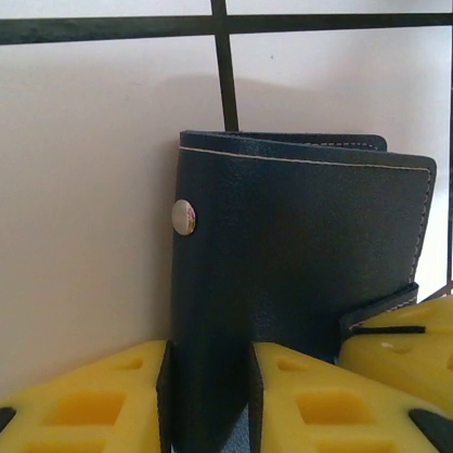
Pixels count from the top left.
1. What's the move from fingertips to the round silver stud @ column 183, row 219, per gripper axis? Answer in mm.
Left: 5 mm; up: 34 mm; forward: 3 mm.
